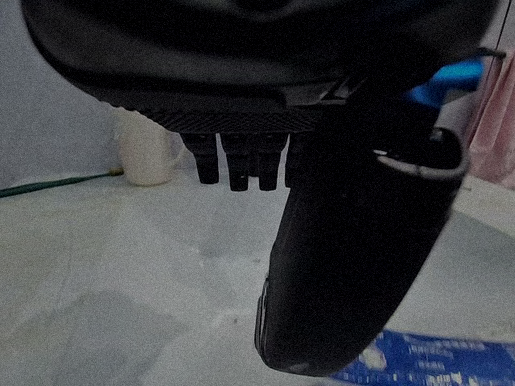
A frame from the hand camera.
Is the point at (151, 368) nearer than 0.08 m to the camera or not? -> Nope
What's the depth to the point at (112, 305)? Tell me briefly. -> Estimated at 0.19 m.
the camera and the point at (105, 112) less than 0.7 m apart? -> Yep
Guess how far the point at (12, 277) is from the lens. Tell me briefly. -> Around 0.20 m.
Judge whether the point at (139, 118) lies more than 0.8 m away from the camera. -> Nope
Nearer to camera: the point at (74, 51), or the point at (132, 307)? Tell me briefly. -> The point at (74, 51) is in front.
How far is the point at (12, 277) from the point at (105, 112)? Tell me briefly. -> Somewhere around 0.28 m.
